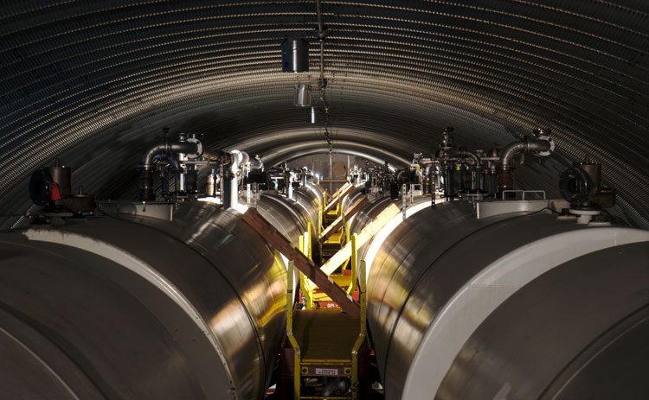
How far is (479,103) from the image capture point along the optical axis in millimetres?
11164

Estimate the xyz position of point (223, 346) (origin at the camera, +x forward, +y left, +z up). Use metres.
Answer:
(4.14, 0.66, -0.97)

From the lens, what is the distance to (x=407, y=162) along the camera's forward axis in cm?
2494

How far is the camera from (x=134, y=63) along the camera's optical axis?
8.82 m

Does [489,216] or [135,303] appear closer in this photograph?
[135,303]

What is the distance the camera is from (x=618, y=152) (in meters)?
9.57

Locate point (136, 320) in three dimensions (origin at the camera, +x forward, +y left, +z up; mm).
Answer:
(3129, 937, -603)

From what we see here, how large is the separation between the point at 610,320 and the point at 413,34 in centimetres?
667

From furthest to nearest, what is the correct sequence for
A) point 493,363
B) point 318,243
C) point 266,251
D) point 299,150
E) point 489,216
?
point 299,150 → point 318,243 → point 266,251 → point 489,216 → point 493,363

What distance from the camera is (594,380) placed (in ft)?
7.37

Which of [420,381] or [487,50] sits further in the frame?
[487,50]

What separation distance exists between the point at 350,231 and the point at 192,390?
499 inches

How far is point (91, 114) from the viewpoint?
10.2 m

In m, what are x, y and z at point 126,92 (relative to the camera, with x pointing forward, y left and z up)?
(9.88, 3.11, 1.69)

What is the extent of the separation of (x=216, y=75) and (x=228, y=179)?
9.74 ft

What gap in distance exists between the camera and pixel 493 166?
27.5 ft

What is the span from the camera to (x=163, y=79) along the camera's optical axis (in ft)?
32.8

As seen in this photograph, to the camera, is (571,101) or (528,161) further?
(528,161)

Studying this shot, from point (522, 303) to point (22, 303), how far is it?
229cm

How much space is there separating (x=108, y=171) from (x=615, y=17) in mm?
10771

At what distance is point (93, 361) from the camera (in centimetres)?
255

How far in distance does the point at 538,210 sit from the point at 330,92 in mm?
8640

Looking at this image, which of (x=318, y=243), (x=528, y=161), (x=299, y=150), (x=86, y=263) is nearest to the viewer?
(x=86, y=263)
